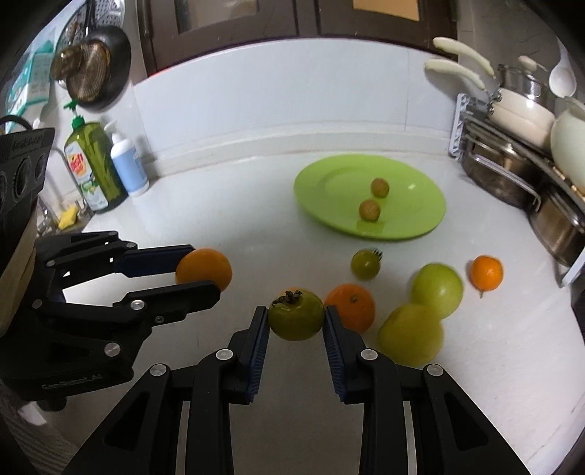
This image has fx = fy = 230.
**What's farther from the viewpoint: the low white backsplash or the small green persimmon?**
Between the small green persimmon and the low white backsplash, the one that lies farther from the camera is the low white backsplash.

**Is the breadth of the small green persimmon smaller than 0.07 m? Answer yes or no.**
Yes

